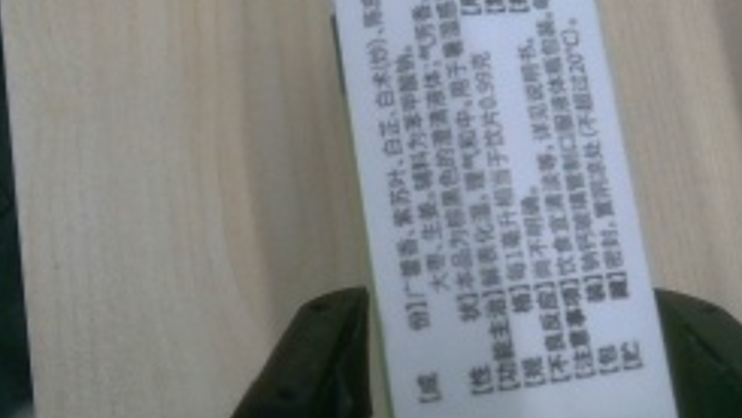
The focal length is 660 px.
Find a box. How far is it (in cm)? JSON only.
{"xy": [486, 234], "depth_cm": 6.3}
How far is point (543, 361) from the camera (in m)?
0.06
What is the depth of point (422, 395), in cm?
6.1
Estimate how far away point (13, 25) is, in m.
0.16
